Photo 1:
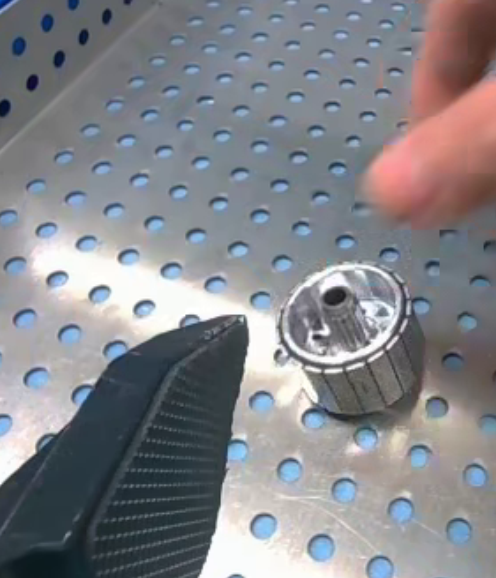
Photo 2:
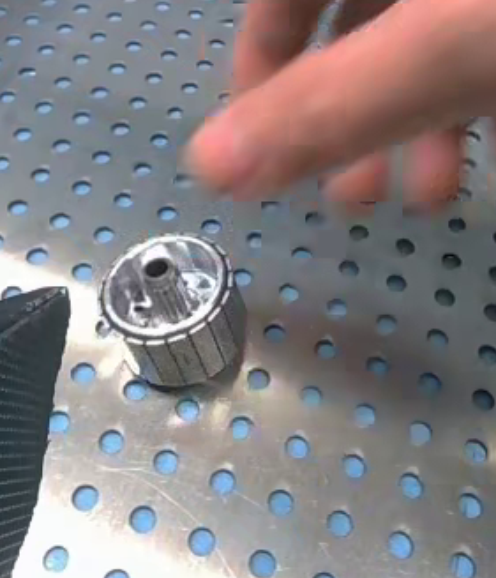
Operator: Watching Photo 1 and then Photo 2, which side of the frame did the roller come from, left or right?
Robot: Right.
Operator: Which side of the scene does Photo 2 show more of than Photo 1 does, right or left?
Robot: Right.
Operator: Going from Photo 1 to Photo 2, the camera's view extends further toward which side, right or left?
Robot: Right.
